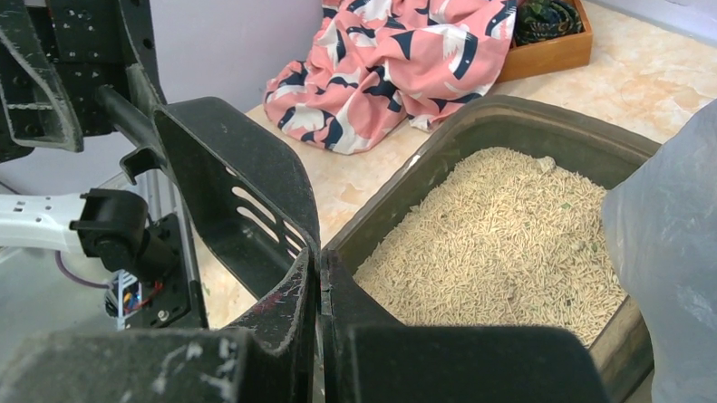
### Distance between end-effector fingertips and the litter box at 595,149, in millimeters?
339

